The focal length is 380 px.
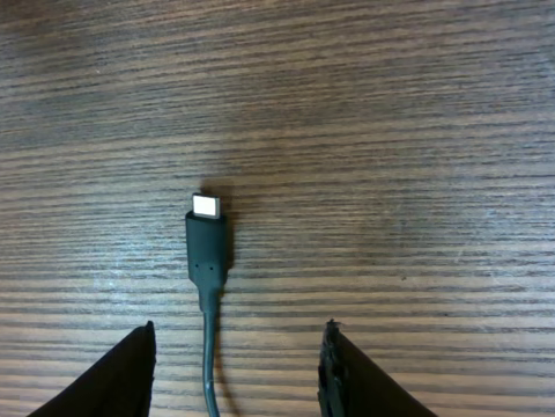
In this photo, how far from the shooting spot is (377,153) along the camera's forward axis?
3.95 inches

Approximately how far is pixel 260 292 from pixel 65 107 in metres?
0.081

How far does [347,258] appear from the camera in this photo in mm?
114

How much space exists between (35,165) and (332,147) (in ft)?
0.291

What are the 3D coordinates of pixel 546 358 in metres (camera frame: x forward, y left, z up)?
(0.125, -0.083, -0.046)

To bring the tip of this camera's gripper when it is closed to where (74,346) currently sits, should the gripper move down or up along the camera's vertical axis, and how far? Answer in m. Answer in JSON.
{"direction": "down", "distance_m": 0.020}

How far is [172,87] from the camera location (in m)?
0.096

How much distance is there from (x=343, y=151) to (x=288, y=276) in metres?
0.043

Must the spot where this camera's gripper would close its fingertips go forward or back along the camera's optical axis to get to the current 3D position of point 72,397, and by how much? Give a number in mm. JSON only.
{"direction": "back", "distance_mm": 38}

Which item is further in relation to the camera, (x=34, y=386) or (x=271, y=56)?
(x=34, y=386)

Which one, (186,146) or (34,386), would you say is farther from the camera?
(34,386)

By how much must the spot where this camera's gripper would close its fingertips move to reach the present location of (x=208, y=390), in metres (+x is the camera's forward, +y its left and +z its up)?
(0.045, 0.016, -0.034)

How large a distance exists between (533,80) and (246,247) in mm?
82

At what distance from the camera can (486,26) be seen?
0.087m

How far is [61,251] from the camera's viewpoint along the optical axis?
12.0 cm

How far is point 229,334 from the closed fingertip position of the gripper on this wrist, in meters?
0.038

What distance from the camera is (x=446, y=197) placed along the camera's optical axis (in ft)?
0.343

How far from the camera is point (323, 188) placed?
10.5 cm

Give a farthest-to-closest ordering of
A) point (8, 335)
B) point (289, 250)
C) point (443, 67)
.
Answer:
point (8, 335) → point (289, 250) → point (443, 67)

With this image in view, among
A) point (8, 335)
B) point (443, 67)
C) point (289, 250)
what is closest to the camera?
point (443, 67)

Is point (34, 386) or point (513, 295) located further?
point (34, 386)

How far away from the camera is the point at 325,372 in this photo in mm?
91

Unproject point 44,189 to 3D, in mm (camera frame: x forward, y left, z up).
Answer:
(111, 73, 6)

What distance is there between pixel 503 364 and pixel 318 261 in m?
0.070

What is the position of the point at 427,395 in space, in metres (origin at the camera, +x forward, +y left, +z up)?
(0.136, -0.052, -0.065)

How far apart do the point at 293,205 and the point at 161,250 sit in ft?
0.148

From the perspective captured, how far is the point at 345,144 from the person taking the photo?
0.328ft
